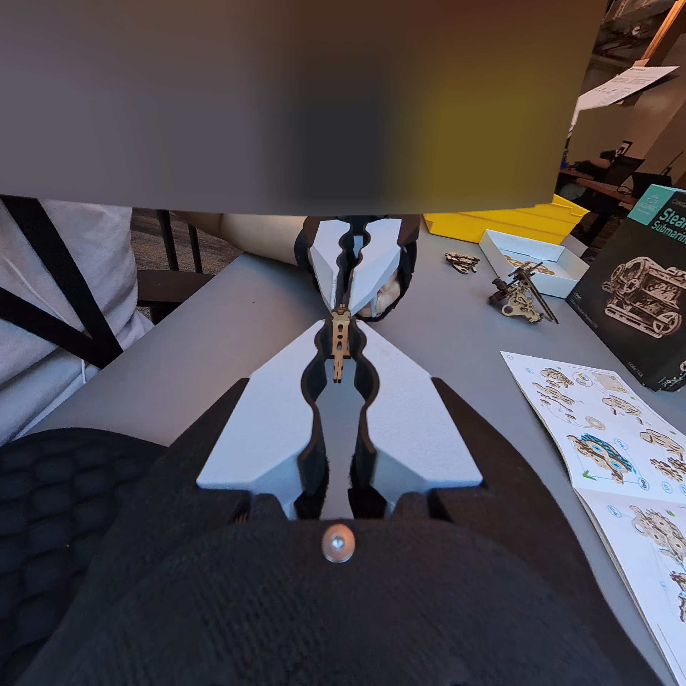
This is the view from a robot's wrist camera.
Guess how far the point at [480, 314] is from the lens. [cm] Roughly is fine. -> about 38 cm
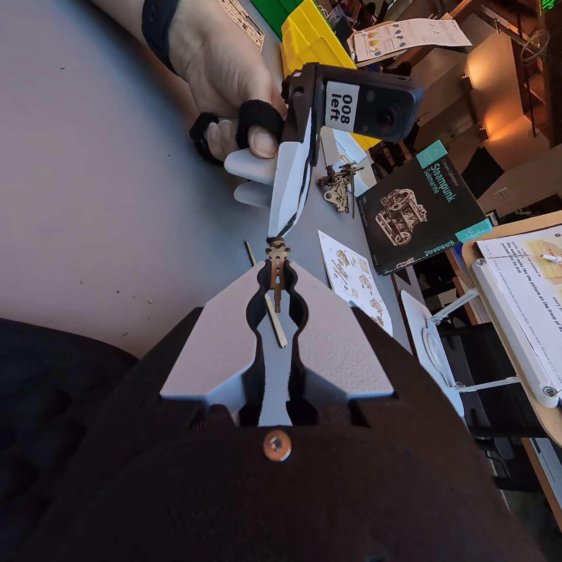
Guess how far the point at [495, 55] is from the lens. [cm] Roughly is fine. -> about 473 cm
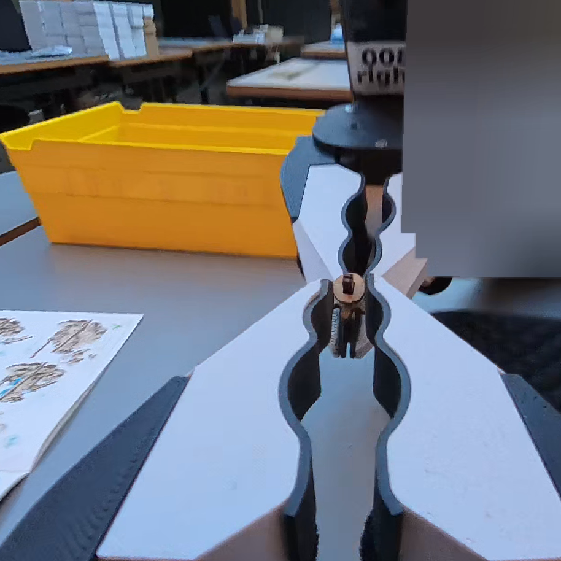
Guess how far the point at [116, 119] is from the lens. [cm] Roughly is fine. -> about 66 cm
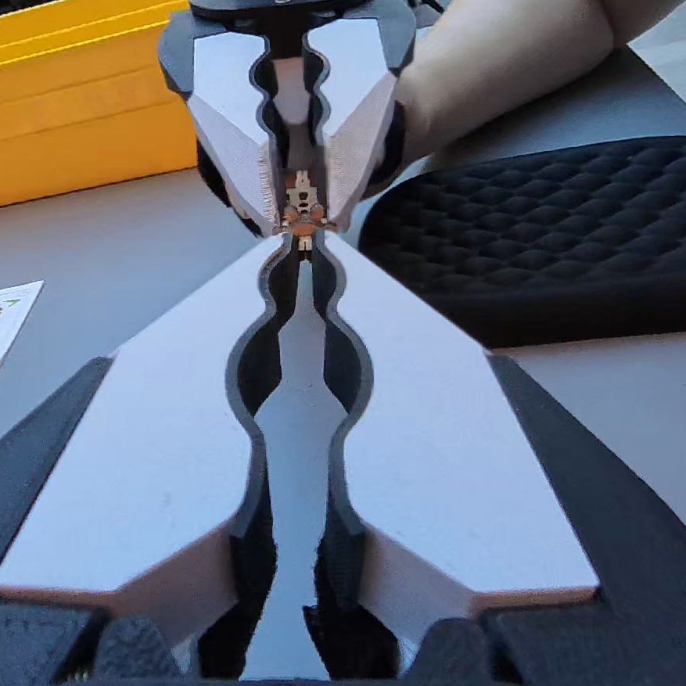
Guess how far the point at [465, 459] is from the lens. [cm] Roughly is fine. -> about 8 cm
